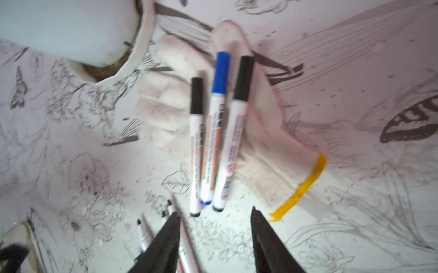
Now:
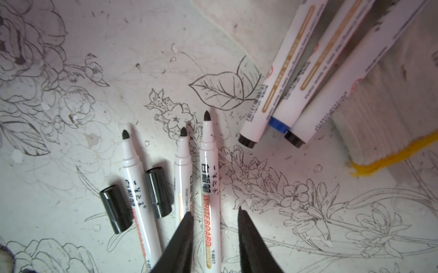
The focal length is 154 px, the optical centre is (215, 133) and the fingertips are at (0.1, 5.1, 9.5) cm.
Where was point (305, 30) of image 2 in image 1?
[193, 147]
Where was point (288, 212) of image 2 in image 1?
[245, 257]
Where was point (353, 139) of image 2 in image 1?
[257, 195]
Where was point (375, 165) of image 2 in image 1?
[279, 212]
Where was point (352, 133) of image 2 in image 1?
[256, 191]
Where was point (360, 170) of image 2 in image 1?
[274, 216]
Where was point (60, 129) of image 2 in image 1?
[114, 223]
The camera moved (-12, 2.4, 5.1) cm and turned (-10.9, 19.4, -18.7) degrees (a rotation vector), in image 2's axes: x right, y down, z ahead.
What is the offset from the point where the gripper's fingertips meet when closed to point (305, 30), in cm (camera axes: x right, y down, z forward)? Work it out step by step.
Match in image 1: (193, 147)
Lens distortion: small
With the camera's turn undone = (193, 147) rotated by (10.9, -19.4, 18.7) degrees = (136, 100)
Parallax in x = 136 - 305 = -169 px
Pixels from centre = 136 - 215 = -79 px
Depth = (focal length * move right - pixels from centre * move ahead) / parallax = (154 * (-12) - (-79) * 5.1) / (-169) = (-1848 - (-402.9)) / (-169) = -1445.1 / (-169) = 8.6 cm
Right of the camera: about 5.0 cm
Down from the camera: about -5.4 cm
Offset = (right, down, depth) - fingertips = (5.0, -5.4, 8.6) - (0.1, 5.1, 9.5) = (4.9, -10.5, -0.9) cm
If I closed now, would that point be between the fingertips? no
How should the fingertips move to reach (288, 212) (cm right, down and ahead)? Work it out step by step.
Match in image 1: (245, 257)
Lens distortion: small
With the camera's turn undone = (245, 257) rotated by (10.9, -19.4, 18.7) degrees = (159, 213)
Parallax in x = 159 - 288 = -129 px
Pixels from centre = 159 - 215 = -56 px
Depth = (focal length * move right - pixels from centre * move ahead) / parallax = (154 * (-12) - (-56) * 5.1) / (-129) = (-1848 - (-285.6)) / (-129) = -1562.4 / (-129) = 12.1 cm
Right of the camera: about 5.7 cm
Down from the camera: about 5.8 cm
Offset = (right, down, depth) - fingertips = (5.7, 5.8, 12.1) - (0.1, 5.1, 9.5) = (5.6, 0.7, 2.6) cm
If I closed now, would that point be between the fingertips? no
